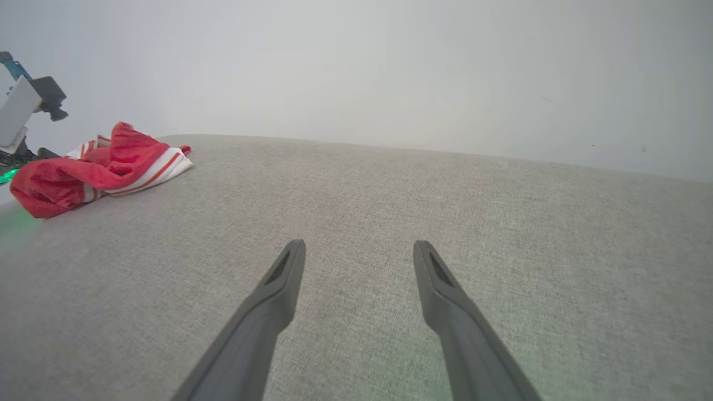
Q: i need the depth for the spot at pixel x=120, y=69
No need to be exact. Write numbers in words.
A: Seventy-three centimetres.
Q: Estimate how far the spot at pixel x=229, y=178 lies from the spot at pixel x=337, y=38 in the physical scene. No need to be exact. Write numbers in words.
A: Thirty-three centimetres.
Q: Could you estimate how far the spot at pixel x=560, y=133 is from the camera? No need to be exact. Write numbers in words.
A: Forty-one centimetres.
